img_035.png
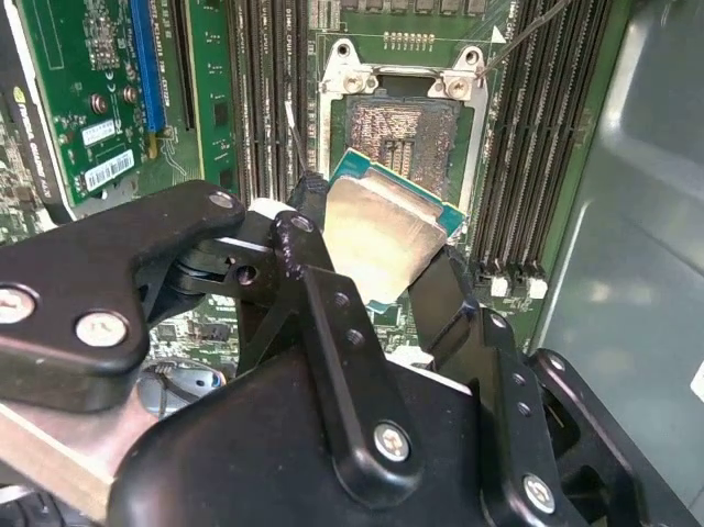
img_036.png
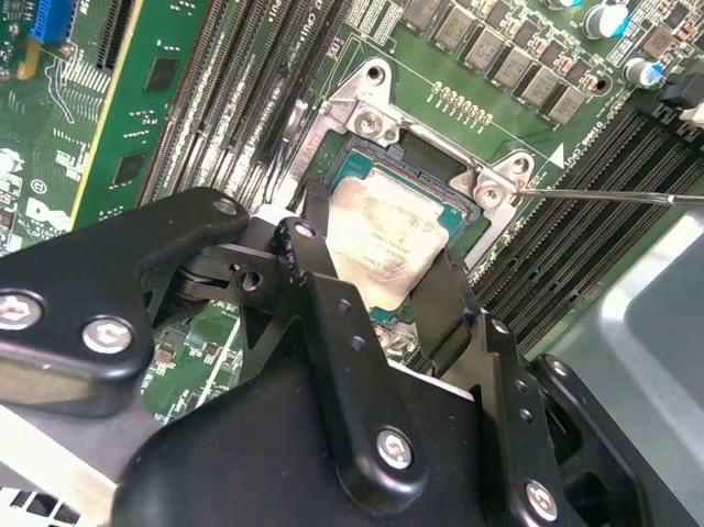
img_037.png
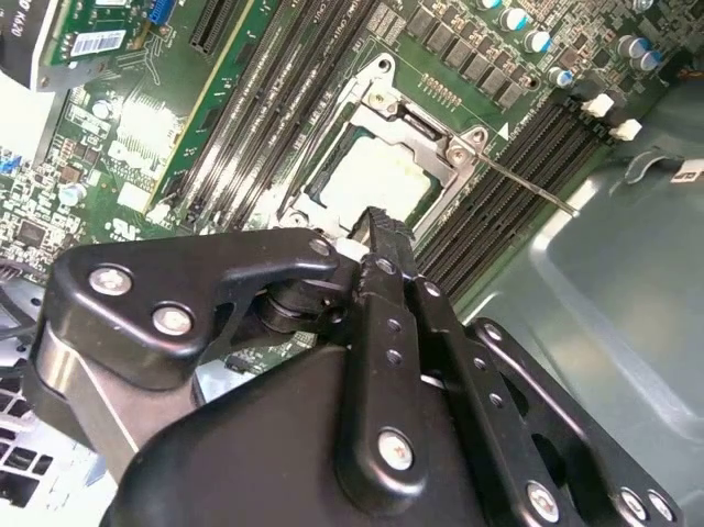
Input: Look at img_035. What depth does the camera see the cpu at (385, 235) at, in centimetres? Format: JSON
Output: {"estimate_cm": 14.2}
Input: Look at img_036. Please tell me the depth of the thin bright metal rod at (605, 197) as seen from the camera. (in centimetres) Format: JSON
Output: {"estimate_cm": 11.8}
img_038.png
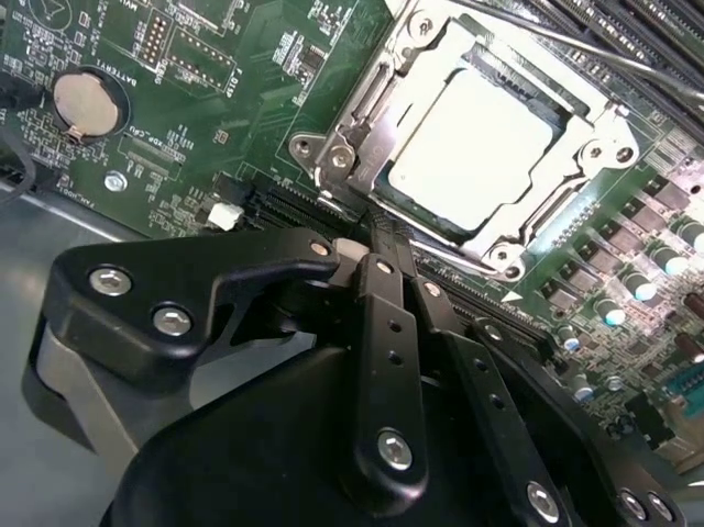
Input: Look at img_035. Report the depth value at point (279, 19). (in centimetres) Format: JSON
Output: {"estimate_cm": 18.3}
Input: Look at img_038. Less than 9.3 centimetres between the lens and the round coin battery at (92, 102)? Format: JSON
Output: {"estimate": false}
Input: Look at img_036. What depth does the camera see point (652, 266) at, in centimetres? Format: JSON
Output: {"estimate_cm": 16.0}
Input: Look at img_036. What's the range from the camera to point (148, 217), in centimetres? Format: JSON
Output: {"estimate_cm": 9.0}
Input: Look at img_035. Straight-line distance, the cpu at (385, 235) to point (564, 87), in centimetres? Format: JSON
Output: {"estimate_cm": 11.8}
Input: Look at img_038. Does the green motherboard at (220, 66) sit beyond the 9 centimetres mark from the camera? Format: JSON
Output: {"estimate": true}
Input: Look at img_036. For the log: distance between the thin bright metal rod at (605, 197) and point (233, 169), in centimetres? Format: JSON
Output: {"estimate_cm": 11.1}
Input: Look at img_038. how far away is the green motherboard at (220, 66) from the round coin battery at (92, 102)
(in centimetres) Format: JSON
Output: {"estimate_cm": 4.3}
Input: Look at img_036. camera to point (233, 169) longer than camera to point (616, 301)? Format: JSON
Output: {"estimate": false}
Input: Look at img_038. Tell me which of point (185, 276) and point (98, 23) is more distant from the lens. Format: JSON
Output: {"estimate": "point (98, 23)"}
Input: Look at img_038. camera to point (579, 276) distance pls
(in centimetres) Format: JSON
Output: {"estimate_cm": 16.5}
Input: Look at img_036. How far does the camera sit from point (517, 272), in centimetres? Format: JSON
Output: {"estimate_cm": 16.3}
